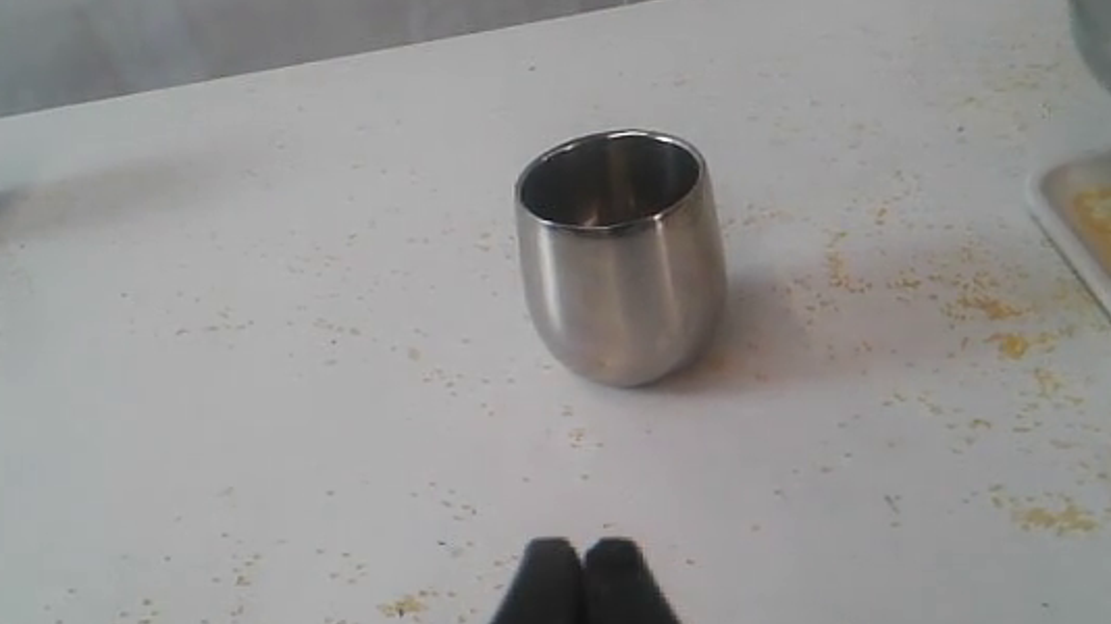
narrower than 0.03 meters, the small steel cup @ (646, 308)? no
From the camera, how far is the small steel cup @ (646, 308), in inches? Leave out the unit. 13.4
